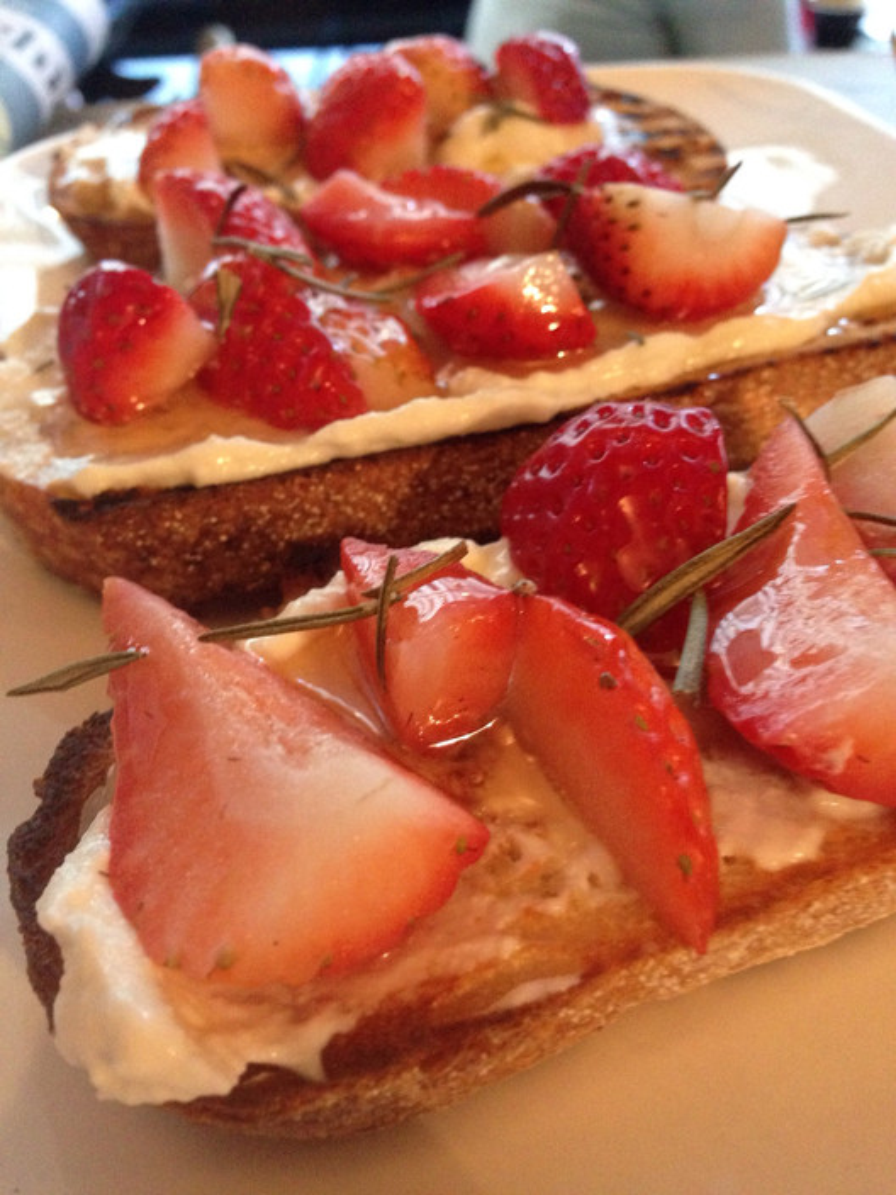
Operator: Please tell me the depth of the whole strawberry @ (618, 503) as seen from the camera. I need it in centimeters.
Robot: 13.2 cm
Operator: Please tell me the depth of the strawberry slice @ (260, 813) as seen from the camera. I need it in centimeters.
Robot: 11.2 cm
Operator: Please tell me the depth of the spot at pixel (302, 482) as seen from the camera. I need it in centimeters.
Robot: 16.3 cm
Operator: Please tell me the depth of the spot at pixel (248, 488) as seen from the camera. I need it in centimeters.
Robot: 16.2 cm
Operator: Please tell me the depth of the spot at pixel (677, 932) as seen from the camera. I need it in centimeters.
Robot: 11.9 cm
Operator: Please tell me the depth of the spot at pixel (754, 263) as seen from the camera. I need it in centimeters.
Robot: 17.4 cm
